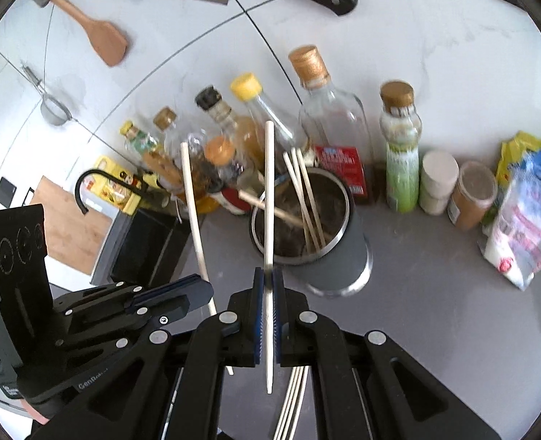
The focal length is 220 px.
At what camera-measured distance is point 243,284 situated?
381 mm

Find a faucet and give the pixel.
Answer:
(102,173)

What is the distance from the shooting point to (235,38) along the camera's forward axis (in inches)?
7.55

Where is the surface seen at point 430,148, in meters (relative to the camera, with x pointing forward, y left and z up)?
(0.232, -0.216, 0.096)

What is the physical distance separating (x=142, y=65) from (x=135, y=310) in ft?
1.193

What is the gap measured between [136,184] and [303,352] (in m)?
0.845

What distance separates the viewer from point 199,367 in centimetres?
5.4

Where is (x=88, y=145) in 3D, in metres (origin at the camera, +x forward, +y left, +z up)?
(0.588, 0.676, 0.278)

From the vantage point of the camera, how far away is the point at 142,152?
0.426 meters

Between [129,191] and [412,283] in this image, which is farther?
[129,191]

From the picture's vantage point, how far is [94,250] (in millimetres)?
649

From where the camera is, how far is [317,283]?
0.246 m

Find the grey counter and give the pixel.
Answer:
(431, 305)

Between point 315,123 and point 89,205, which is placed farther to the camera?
point 89,205

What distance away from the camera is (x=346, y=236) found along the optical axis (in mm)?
177

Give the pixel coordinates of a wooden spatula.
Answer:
(98, 34)

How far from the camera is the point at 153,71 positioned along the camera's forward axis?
0.871 ft

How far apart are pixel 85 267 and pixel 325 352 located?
91.7 centimetres

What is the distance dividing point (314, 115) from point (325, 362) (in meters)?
0.219

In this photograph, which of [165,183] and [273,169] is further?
[165,183]
